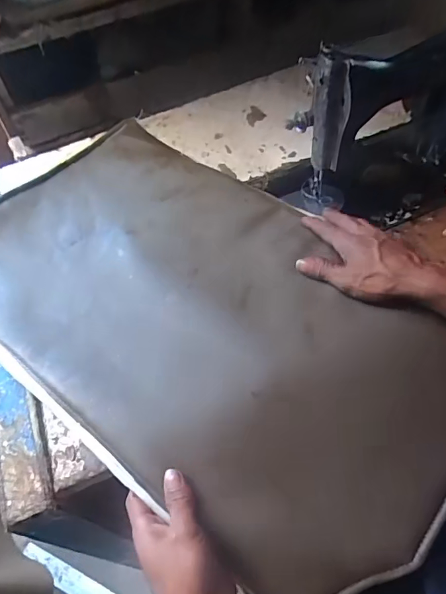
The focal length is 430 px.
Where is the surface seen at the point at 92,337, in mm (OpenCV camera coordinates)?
(-149, 47, 496)

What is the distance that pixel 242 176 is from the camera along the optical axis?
0.67m

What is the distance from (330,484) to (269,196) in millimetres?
387

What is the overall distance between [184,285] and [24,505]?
0.28m

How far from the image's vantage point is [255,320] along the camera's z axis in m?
0.48

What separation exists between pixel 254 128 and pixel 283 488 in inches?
22.76

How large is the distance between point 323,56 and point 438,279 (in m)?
0.27

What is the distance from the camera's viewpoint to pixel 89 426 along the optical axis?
0.44 metres

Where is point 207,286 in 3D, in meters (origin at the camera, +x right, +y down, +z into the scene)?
(-0.018, -0.011, 0.521)

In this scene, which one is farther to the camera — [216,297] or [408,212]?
[408,212]

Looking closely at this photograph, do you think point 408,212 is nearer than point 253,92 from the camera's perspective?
Yes

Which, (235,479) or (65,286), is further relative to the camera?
(65,286)

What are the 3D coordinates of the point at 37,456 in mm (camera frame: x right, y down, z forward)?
(-189, 163, 435)

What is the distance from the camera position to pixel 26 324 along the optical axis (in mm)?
512

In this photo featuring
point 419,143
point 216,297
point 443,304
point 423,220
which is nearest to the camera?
point 443,304

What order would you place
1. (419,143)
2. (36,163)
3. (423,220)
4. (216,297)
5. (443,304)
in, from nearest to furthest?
(443,304), (216,297), (423,220), (419,143), (36,163)

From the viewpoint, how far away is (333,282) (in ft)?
1.64

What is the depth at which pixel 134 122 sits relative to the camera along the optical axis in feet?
2.38

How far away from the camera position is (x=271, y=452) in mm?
414

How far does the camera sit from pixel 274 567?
36.7 centimetres

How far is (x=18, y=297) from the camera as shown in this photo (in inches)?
21.20

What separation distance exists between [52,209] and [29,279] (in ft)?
0.38

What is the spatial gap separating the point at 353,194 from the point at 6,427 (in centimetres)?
53.5
